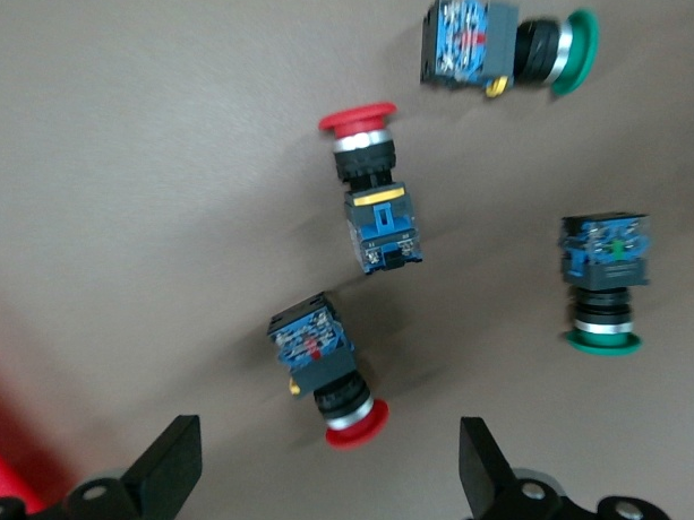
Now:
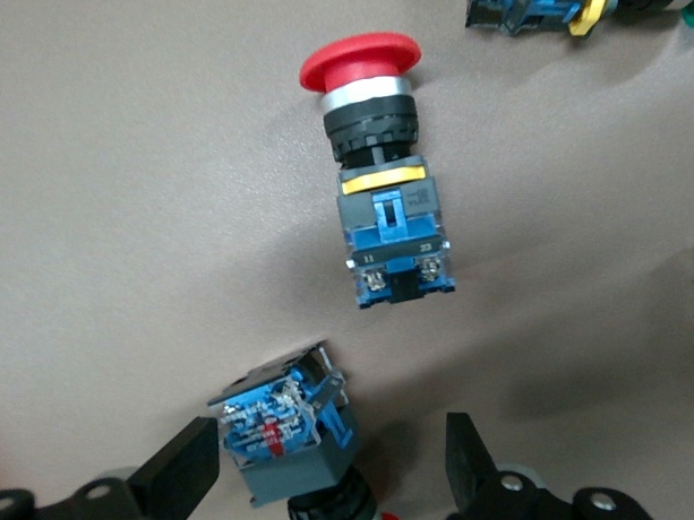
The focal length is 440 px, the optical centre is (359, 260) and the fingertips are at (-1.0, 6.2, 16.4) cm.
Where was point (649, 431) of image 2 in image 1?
[530, 336]
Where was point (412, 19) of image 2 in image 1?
[385, 76]
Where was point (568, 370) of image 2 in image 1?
[484, 301]
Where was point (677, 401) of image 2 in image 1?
[547, 316]
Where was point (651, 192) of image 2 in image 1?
[533, 191]
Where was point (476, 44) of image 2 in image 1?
[427, 93]
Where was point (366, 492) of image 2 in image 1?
[363, 382]
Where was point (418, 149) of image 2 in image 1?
[394, 168]
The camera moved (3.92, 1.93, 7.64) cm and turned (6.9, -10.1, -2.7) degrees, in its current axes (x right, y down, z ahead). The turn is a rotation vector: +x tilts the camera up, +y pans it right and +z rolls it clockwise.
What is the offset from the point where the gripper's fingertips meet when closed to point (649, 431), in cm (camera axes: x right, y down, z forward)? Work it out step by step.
Match in image 1: (530, 336)
Lens distortion: small, but the parallax is too slight for a reliable depth
Estimated depth ≈ 16.5 cm
Right of the camera ≈ 11.0 cm
Down from the camera ≈ 6.5 cm
From the fingertips = (right, down, depth) - fingertips = (11.0, 6.5, 16.5) - (-1.0, 6.2, 16.4) = (12.0, 0.3, 0.1) cm
Between the fingers? no
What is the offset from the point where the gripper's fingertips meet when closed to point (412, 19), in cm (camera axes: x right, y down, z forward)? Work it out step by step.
Match in image 1: (385, 76)
Lens distortion: small
With the camera's turn undone = (385, 76) rotated by (-6.9, 10.1, 2.7) degrees = (469, 135)
Parallax in y = 135 - 19 = 116 px
Pixels from centre = 135 - 260 = -125 px
Depth = (focal length × move down - pixels from centre × move ahead) / parallax = (440 × 1.93 - (-125) × 7.64) / 116 = (849.2 - (-955)) / 116 = 1804.2 / 116 = 15.6 cm
Right of the camera = (x - centre x) × depth / focal length = (412 - 359) × 15.6 / 440 = 1.9 cm
Down from the camera = (y - centre y) × depth / focal length = (19 - 260) × 15.6 / 440 = -8.5 cm
From the fingertips = (right, down, depth) - fingertips = (1.9, -8.5, 15.6) - (-1.0, 6.2, 16.4) = (2.9, -14.7, -0.8) cm
Between the fingers? no
